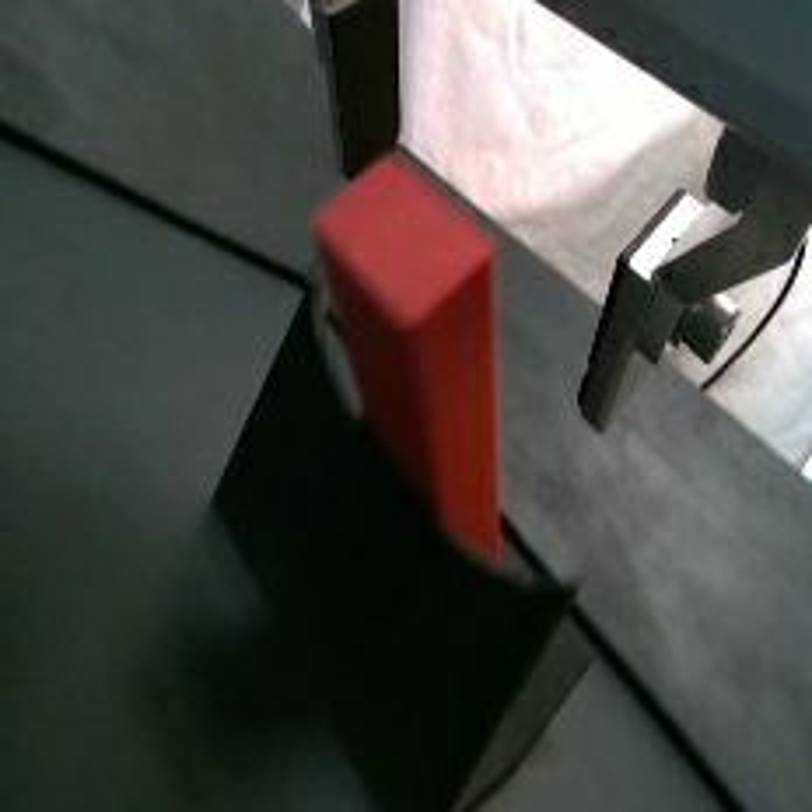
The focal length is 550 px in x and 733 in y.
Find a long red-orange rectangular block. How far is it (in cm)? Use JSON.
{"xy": [411, 278], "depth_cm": 12.0}
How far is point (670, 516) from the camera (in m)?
0.39
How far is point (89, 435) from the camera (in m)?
0.19
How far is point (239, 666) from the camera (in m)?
0.16
